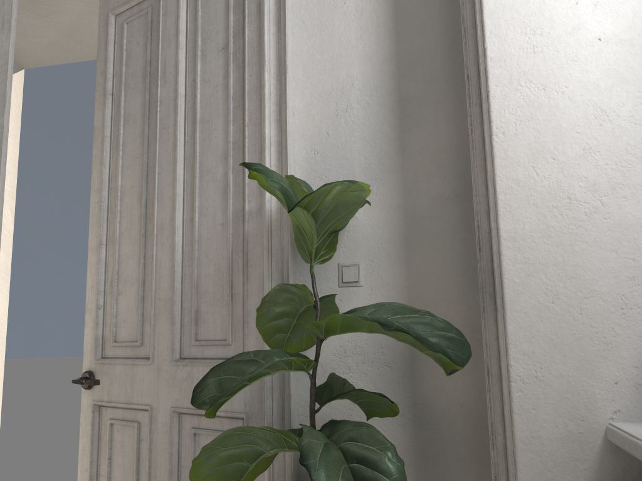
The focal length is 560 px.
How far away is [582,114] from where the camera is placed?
54.3 inches

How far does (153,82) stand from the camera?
7.83ft

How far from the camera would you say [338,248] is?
5.99ft

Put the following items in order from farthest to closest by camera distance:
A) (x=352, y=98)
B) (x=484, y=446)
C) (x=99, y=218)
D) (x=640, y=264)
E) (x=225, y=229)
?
(x=99, y=218), (x=225, y=229), (x=352, y=98), (x=484, y=446), (x=640, y=264)

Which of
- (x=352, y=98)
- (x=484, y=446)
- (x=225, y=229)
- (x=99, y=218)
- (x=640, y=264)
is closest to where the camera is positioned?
(x=640, y=264)

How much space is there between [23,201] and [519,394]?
145 feet

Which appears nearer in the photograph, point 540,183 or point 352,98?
point 540,183

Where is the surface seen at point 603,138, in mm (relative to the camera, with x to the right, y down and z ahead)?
(691, -261, 1359)

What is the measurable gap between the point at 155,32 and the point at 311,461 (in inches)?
79.2

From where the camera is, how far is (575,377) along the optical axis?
50.8 inches

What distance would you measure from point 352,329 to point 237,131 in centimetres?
101

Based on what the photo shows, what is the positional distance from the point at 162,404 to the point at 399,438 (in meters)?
0.92

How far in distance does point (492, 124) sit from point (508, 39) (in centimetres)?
24

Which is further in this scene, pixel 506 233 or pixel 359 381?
pixel 359 381

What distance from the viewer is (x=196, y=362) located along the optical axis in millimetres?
2005

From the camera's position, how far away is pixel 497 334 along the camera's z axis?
1414 millimetres

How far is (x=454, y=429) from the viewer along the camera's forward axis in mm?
1670

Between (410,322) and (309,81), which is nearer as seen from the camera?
(410,322)

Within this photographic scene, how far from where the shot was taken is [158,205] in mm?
2239

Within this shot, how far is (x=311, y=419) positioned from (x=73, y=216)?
43.6 metres

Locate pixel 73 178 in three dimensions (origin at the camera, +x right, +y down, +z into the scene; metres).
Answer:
(-18.02, -4.88, 40.40)

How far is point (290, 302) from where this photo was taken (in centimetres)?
160

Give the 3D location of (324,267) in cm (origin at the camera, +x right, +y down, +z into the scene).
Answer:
(1, 7, 183)
